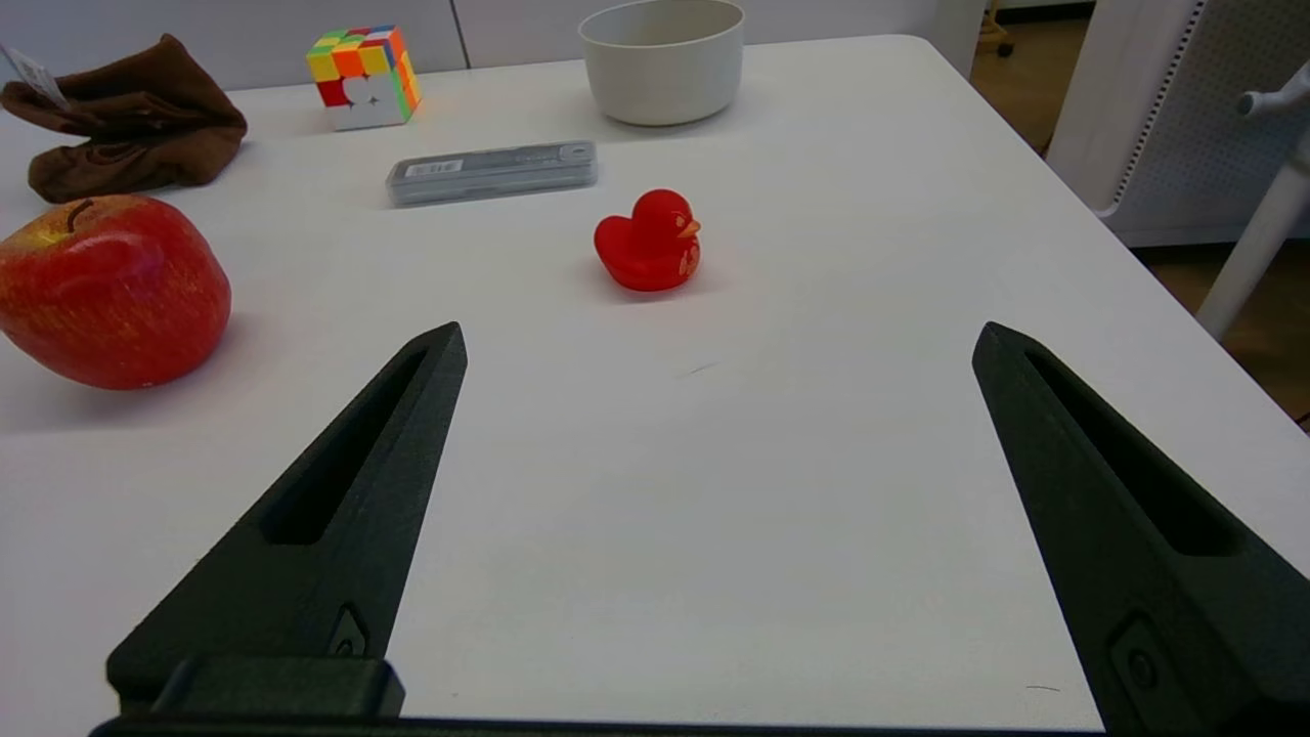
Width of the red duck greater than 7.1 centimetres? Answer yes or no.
No.
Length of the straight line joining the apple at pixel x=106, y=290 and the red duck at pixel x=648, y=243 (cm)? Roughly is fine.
21
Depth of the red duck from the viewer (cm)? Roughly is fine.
30
